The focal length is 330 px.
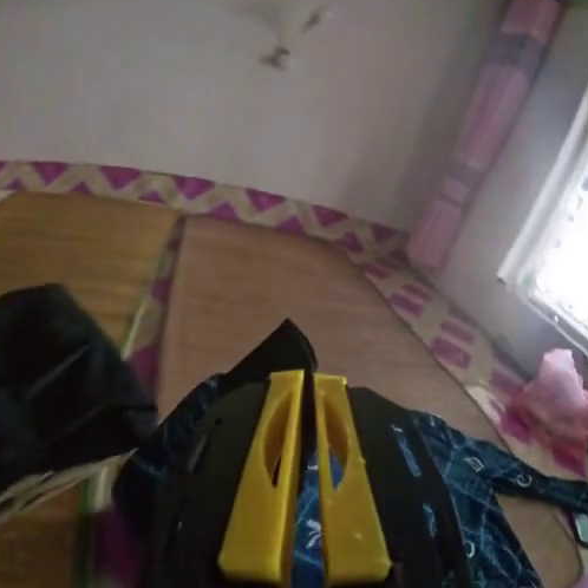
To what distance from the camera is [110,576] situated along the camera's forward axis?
332mm

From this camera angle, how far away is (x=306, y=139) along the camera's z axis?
2065 mm

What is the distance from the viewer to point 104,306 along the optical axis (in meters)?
0.90

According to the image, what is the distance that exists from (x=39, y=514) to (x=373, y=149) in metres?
2.46

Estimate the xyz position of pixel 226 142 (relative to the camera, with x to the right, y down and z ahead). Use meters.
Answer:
(-0.407, -0.920, 1.932)

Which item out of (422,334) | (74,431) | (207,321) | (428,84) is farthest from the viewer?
(428,84)

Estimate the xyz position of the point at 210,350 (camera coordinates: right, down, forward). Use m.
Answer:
(-0.229, 0.146, 0.891)

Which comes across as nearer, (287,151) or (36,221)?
(36,221)

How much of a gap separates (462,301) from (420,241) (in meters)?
0.53

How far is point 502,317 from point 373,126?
148.6cm

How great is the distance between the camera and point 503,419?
103.5cm

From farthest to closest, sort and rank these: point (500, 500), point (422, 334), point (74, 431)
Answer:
point (422, 334) > point (500, 500) > point (74, 431)

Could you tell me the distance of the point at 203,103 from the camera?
178.3cm

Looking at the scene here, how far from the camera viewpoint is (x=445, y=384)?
113.6cm

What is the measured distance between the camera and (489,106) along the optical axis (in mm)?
1844

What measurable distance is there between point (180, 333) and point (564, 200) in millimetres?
2138

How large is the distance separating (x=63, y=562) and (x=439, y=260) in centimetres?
248.6

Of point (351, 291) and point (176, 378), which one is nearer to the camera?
point (176, 378)

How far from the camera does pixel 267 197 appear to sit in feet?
7.15

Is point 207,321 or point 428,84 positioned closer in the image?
point 207,321

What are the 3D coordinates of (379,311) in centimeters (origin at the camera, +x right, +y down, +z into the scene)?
(40.3, 7.3, 155.3)

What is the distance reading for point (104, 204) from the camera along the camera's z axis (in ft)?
5.50

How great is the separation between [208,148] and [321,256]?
942 millimetres
